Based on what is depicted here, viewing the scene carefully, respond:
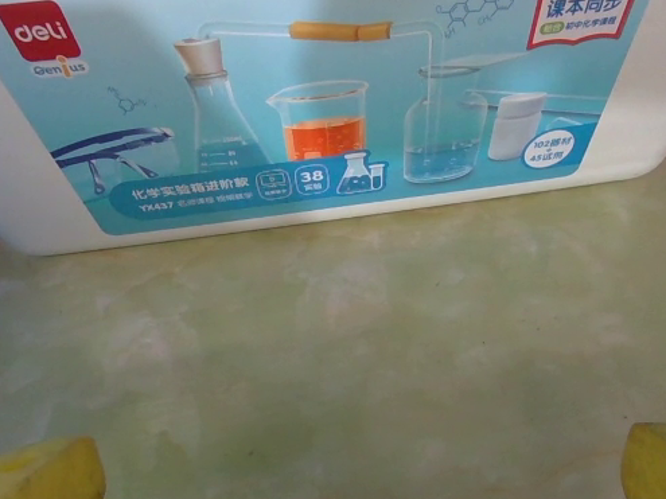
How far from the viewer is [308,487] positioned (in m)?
0.149

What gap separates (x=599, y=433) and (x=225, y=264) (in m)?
0.141

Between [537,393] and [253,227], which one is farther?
[253,227]

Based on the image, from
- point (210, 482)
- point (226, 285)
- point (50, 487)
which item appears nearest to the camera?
point (50, 487)

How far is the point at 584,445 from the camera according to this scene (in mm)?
150

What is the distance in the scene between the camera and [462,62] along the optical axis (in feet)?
0.509

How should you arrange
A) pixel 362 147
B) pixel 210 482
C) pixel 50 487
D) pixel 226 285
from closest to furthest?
1. pixel 50 487
2. pixel 210 482
3. pixel 362 147
4. pixel 226 285

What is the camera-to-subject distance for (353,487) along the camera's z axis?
14.8 centimetres

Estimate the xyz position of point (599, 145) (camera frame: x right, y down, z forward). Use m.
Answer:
(0.100, -0.039, 0.192)

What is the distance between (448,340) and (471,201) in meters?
0.068

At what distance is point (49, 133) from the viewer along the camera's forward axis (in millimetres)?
159

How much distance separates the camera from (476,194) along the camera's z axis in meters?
0.206

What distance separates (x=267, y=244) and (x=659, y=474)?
0.514 feet

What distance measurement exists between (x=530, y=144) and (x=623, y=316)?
6.8 cm

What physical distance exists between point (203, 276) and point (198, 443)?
0.065 metres

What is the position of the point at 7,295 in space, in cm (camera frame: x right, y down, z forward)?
(-12.5, 1.8, 20.4)

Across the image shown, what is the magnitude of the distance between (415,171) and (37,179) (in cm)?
12.8

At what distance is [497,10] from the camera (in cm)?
14.3

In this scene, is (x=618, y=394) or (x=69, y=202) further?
(x=69, y=202)

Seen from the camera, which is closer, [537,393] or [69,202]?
[537,393]

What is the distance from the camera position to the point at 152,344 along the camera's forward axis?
0.605ft

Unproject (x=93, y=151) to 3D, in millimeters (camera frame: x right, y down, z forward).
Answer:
(-75, -31, 166)

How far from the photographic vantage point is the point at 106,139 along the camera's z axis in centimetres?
16.3
